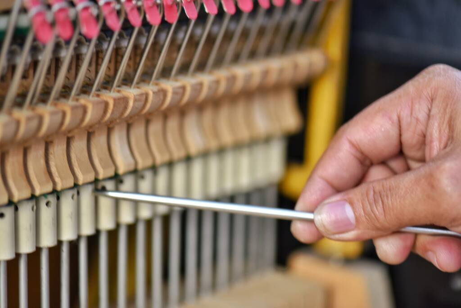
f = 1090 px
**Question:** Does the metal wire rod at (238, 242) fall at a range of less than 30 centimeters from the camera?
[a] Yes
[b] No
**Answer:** [b]

